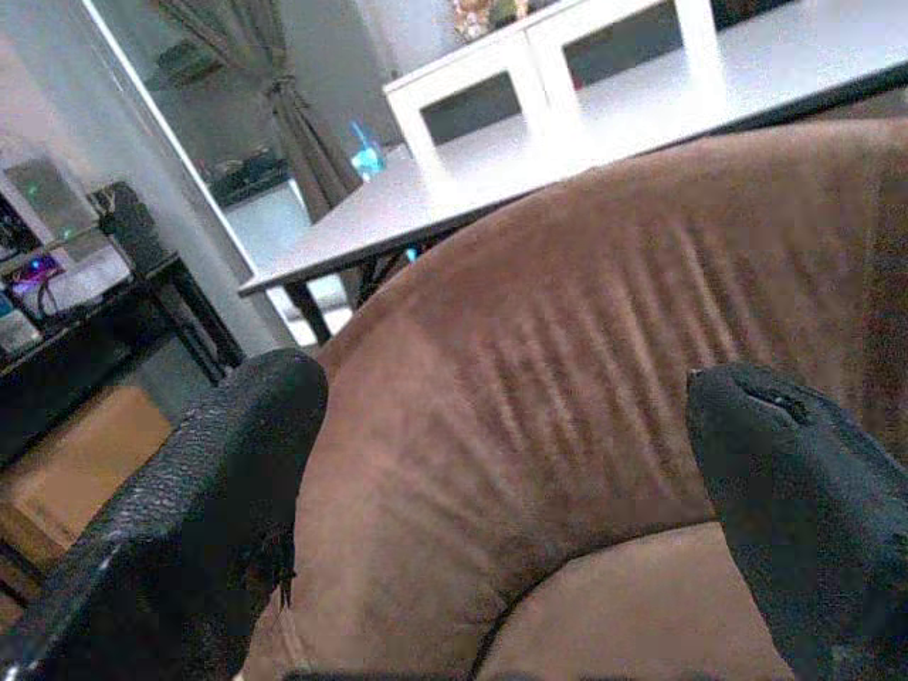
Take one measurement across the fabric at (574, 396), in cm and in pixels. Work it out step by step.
Actual span ≈ 40.5 cm
Edge pixels: (487, 218), (643, 535)
Span in the image = sqrt((643 - 487)^2 + (535 - 218)^2) = 353 px
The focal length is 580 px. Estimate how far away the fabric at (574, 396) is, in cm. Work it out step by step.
Distance from the camera = focal length * actual span / span in the image = 580 * 40.5 / 353 = 66.5 cm
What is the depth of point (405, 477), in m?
0.579
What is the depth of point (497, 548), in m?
0.618
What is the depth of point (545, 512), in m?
0.635
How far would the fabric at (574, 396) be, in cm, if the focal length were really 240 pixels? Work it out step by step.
Distance from the camera = focal length * actual span / span in the image = 240 * 40.5 / 353 = 27.5 cm
